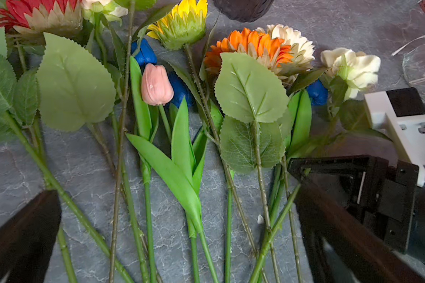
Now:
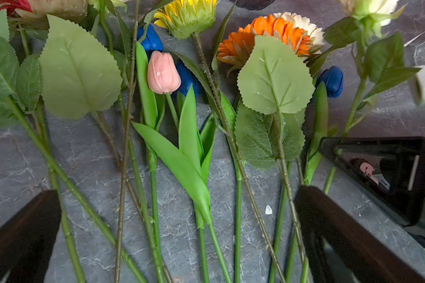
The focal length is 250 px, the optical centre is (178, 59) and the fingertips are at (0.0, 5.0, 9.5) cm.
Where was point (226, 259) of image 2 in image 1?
[218, 269]
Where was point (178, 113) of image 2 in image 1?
[170, 124]
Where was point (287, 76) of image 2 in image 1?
[261, 87]
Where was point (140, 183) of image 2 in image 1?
[133, 194]
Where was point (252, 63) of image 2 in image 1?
[225, 75]
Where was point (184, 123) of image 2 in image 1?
[177, 134]
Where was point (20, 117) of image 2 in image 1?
[18, 132]
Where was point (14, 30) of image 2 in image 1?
[12, 47]
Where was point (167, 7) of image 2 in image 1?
[159, 21]
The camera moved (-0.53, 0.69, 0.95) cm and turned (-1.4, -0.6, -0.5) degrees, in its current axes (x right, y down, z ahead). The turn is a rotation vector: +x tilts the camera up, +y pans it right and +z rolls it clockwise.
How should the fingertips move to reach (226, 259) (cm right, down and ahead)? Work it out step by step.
In image 1: (218, 269)
Lens distortion: small
With the camera's turn undone = (218, 269) rotated by (1.4, 0.6, 0.5) degrees = (218, 259)
Disparity in x = 218 − 226 = -8 px, too small to triangulate
Depth by eye ≈ 23.6 cm
Right of the camera ≈ 4.5 cm
Down from the camera ≈ 17.8 cm
Offset = (right, down, depth) − fingertips = (4.5, 17.8, 23.6) − (0.0, 5.0, 9.5) = (4.5, 12.8, 14.1) cm
Between the fingers? no
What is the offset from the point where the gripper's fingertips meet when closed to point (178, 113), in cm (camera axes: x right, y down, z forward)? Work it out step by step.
In image 1: (170, 124)
Lens distortion: small
With the camera's turn undone = (170, 124) rotated by (1.4, 0.6, 0.5) degrees = (172, 117)
Disparity in x = 172 − 178 = -6 px, too small to triangulate
Depth by eye ≈ 27.4 cm
Right of the camera ≈ -0.1 cm
Down from the camera ≈ 5.6 cm
Offset = (right, down, depth) − fingertips = (-0.1, 5.6, 27.4) − (0.0, 5.0, 9.5) = (-0.1, 0.6, 17.9) cm
Between the fingers? no
